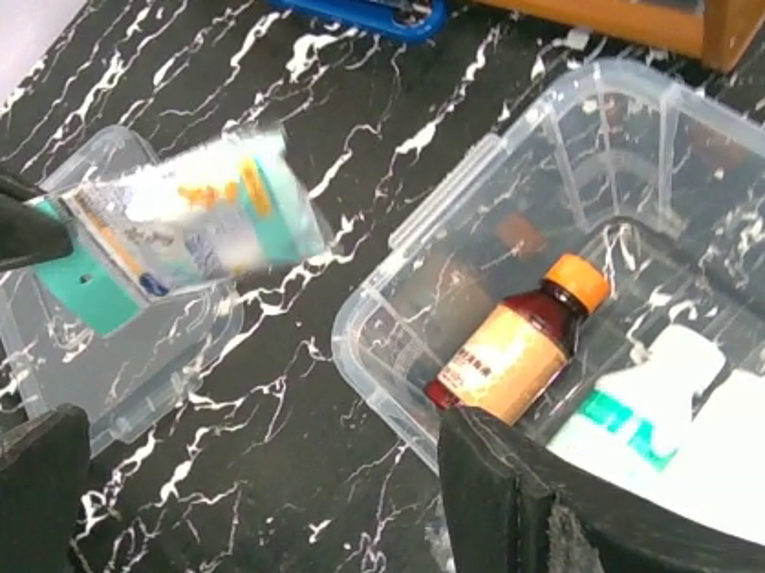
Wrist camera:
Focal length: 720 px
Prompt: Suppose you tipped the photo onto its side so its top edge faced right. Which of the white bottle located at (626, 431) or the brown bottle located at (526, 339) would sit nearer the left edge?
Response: the white bottle

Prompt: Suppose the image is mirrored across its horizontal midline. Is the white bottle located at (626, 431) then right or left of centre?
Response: right

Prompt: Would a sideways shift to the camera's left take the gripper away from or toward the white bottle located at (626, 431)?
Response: away from

